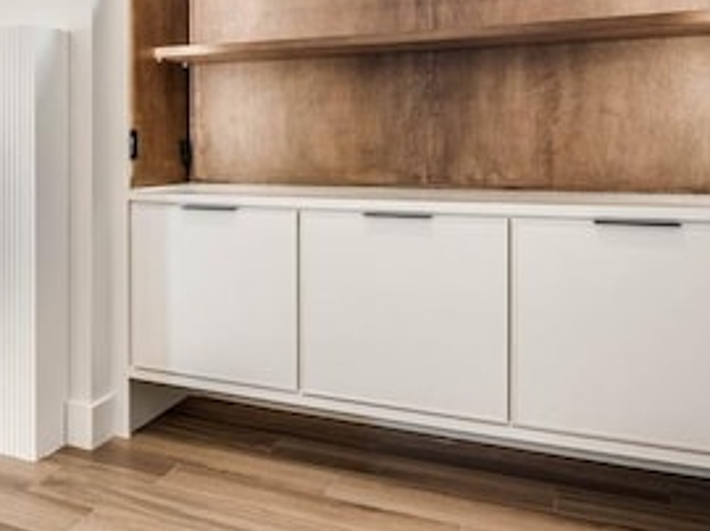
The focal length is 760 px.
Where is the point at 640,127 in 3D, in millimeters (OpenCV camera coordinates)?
(822, -439, 2529)

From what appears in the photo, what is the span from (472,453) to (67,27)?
1895 mm

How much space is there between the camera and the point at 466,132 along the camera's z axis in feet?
8.67

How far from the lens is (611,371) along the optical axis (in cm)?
219

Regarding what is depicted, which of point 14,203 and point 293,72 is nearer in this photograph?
point 14,203

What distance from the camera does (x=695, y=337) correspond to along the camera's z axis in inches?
83.8

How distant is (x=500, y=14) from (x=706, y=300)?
106 centimetres

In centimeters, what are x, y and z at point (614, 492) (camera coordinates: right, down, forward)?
(67, 60, 251)

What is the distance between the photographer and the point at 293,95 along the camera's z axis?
108 inches

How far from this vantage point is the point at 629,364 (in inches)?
85.6

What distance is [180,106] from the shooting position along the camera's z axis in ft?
9.00

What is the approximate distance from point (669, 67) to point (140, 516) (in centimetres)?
198

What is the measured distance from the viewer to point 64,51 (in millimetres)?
2276

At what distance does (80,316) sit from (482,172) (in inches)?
55.1

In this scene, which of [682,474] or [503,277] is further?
[682,474]

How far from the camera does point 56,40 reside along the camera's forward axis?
224cm

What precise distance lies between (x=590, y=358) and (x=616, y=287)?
0.64 feet

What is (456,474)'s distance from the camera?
2544 millimetres

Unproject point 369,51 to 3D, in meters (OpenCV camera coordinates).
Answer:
(0.04, -0.74, 2.60)

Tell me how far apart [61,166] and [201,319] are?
0.67 m

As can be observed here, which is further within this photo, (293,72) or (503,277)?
(293,72)
